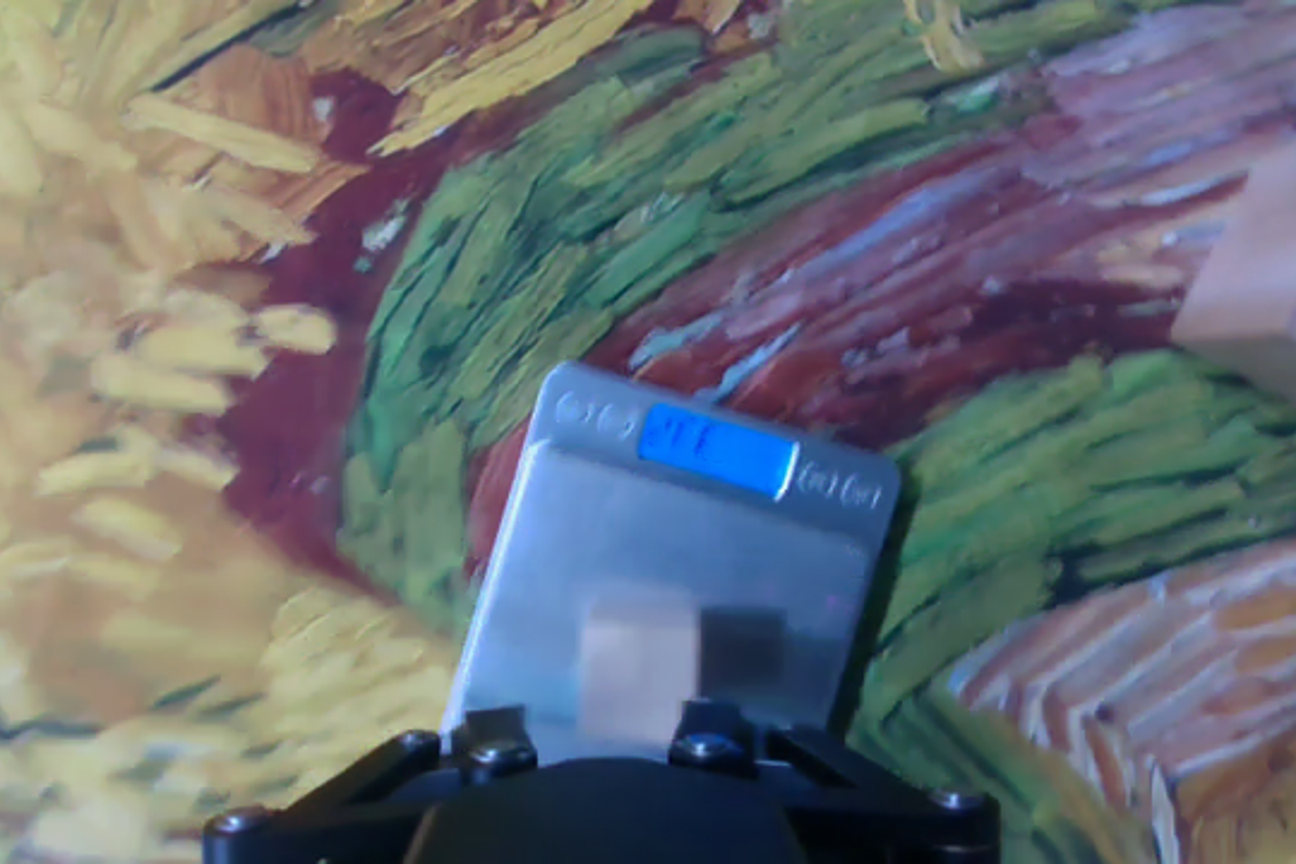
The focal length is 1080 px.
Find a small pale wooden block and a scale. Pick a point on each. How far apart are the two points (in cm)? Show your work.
Small pale wooden block: pixel (639, 663), depth ≈ 28.0 cm
Scale: pixel (687, 507), depth ≈ 30.7 cm
Gap across the image ≈ 4.1 cm
Depth gap = 30.7 − 28.0 = 2.7 cm
Total distance = √(gap across the image² + depth gap²) = √(4.1² + 2.7²) = 4.9 cm
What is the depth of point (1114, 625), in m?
0.314
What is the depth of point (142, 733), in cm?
33.1
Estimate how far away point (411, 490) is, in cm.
32.3
